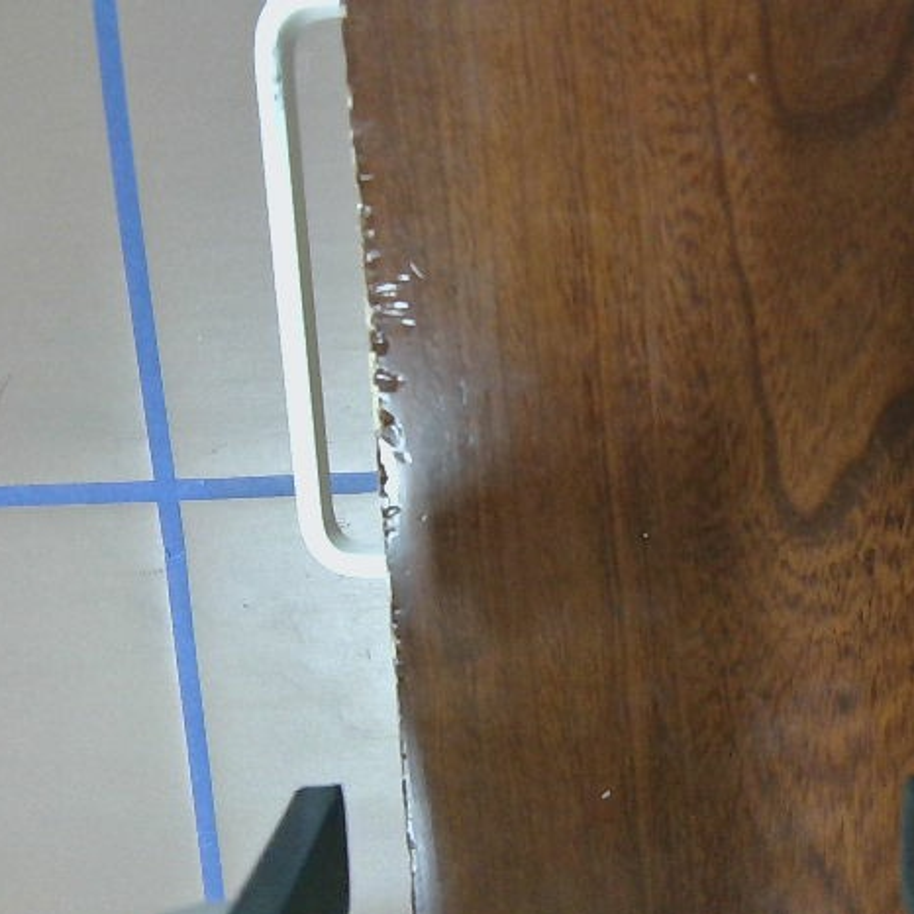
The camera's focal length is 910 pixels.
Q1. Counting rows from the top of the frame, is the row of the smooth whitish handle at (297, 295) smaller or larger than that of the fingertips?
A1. Smaller.

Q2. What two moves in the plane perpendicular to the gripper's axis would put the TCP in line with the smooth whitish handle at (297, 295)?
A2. Left: 0.083 metres, up: 0.096 metres.

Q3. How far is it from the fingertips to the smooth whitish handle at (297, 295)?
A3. About 0.166 metres.

